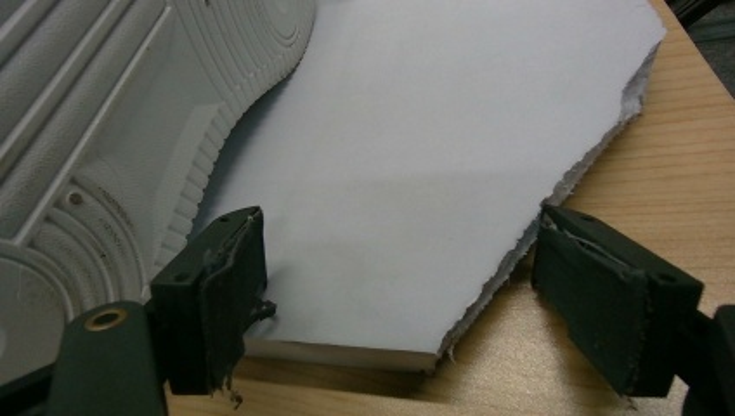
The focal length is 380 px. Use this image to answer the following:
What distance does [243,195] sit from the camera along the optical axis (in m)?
0.13

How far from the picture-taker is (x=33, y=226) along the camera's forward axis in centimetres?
8.2

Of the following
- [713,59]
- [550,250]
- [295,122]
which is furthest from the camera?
[713,59]

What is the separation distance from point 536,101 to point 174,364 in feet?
0.40

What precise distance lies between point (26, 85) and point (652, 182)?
0.17 meters

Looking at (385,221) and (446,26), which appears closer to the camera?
(385,221)

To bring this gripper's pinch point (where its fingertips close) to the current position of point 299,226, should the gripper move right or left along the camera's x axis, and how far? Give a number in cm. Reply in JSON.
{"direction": "left", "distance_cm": 3.1}

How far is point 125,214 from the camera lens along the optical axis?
10.1 cm

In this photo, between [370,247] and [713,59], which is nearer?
[370,247]

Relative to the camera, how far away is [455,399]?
9.8cm

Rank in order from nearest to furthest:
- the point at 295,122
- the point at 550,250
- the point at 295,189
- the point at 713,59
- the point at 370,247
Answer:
the point at 550,250
the point at 370,247
the point at 295,189
the point at 295,122
the point at 713,59

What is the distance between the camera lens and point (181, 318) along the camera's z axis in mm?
67

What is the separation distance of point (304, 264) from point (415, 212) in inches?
1.42

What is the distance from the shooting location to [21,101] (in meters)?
0.08

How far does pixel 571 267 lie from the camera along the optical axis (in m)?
0.08

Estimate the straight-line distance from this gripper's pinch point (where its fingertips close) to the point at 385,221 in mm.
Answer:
4

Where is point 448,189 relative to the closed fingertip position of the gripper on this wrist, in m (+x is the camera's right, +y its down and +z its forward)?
(0.016, -0.012, 0.001)

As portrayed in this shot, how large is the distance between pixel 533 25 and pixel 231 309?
0.483 feet

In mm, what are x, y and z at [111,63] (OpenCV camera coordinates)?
(-65, -37, 96)

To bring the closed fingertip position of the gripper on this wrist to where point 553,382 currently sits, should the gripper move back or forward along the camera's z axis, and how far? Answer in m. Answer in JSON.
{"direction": "back", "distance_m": 0.019}

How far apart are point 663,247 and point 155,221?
14.4 centimetres

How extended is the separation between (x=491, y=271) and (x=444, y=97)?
0.07 m

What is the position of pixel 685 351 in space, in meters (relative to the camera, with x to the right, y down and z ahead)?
(0.051, 0.023, 0.059)

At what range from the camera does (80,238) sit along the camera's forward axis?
91 millimetres

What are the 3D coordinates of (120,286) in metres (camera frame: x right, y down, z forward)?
(-0.065, 0.021, 0.099)

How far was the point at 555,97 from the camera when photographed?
120 mm
